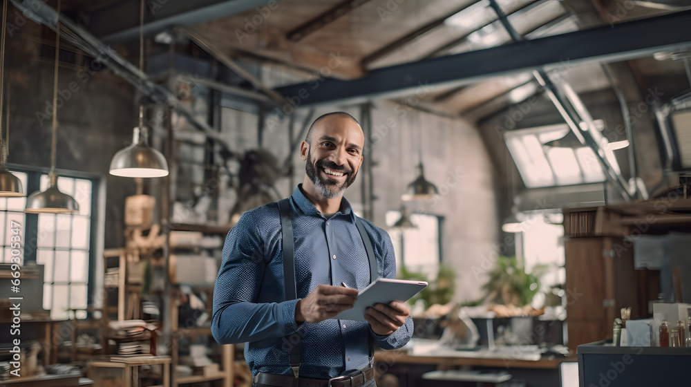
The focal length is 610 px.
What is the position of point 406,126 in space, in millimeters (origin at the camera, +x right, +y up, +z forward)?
(1152, 1256, 11508)

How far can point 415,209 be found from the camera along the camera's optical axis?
37.0 ft

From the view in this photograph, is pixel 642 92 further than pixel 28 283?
Yes

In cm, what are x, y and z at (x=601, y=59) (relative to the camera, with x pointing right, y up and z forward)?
(272, 142, 650)

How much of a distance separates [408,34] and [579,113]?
11.3 feet

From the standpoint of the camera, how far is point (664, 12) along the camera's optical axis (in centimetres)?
682

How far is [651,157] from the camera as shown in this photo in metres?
9.47

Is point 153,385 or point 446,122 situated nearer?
point 153,385

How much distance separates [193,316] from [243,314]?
18.9 ft

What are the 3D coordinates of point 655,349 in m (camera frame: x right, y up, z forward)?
(1.79, -0.90, 3.53)

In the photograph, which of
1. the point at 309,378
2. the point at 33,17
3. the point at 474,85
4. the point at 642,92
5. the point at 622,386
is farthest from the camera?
the point at 474,85

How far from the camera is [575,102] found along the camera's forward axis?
1049 cm

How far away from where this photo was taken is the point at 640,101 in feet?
31.0

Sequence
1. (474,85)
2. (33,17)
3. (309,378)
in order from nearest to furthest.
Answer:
(309,378) < (33,17) < (474,85)

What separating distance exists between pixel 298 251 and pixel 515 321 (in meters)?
5.62

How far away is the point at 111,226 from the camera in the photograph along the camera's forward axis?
6.95 metres

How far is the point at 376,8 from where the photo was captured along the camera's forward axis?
8.20 metres

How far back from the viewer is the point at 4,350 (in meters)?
4.85

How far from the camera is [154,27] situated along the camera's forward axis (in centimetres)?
661

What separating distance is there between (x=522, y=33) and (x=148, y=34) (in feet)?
18.4

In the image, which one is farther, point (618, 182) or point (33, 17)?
point (618, 182)

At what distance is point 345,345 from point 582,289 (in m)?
4.01

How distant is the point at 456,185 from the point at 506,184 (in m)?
1.22
